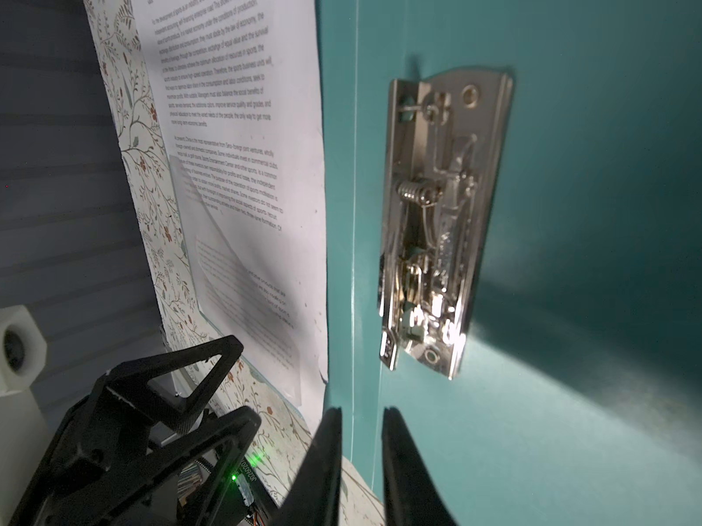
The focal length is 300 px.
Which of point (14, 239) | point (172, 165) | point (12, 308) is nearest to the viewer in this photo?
point (12, 308)

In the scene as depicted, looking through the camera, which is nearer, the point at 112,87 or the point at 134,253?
the point at 112,87

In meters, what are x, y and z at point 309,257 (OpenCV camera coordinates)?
(-0.022, -0.003, 0.161)

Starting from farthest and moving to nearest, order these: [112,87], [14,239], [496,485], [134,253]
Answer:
1. [134,253]
2. [14,239]
3. [112,87]
4. [496,485]

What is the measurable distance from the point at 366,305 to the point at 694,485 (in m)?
0.11

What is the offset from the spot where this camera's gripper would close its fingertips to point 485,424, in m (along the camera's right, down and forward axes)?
(0.048, 0.009, 0.016)

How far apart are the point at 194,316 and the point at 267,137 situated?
283 millimetres

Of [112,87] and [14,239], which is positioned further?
[14,239]

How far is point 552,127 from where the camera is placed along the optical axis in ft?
0.23

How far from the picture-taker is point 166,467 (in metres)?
0.13

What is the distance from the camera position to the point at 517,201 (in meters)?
0.08

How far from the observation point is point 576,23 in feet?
0.20

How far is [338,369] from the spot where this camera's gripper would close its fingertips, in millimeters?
78

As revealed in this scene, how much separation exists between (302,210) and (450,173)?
3.33 inches

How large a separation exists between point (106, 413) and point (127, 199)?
0.38 metres

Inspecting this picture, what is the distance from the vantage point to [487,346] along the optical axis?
0.333ft

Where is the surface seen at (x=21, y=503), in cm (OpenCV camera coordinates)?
(-14.3, 9.8, 13.6)

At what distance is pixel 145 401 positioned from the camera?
20.3cm

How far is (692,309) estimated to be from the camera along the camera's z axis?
6.3 centimetres

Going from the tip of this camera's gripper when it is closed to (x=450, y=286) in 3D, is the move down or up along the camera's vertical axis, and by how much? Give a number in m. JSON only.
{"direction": "up", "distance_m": 0.041}

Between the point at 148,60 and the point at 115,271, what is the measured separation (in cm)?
35.9

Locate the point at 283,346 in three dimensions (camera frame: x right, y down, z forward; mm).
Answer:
(-48, 55, 213)

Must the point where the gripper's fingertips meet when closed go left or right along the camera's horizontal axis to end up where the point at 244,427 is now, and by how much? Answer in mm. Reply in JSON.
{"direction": "left", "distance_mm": 56}

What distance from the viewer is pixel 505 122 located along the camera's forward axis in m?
0.08

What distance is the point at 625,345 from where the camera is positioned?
73mm

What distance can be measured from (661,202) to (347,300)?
11.5 centimetres
